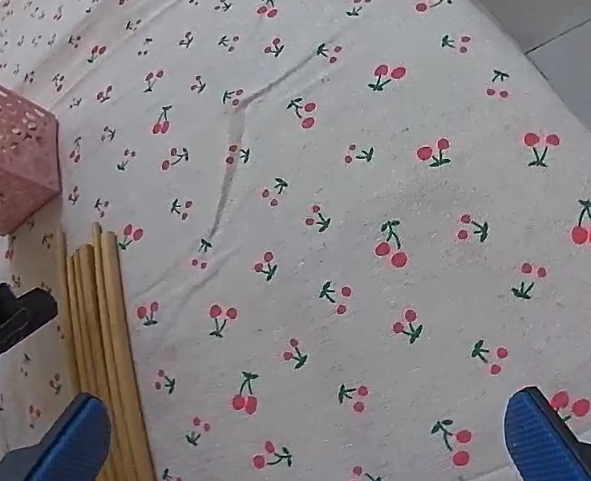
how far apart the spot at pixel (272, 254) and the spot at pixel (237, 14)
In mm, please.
roughly 147 mm
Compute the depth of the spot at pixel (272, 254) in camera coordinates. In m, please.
roughly 0.214 m
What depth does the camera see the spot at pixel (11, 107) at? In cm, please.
roughly 27.9 cm
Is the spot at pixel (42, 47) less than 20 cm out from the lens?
no
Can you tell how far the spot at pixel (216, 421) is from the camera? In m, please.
roughly 0.205 m
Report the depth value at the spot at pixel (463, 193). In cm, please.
roughly 18.3 cm
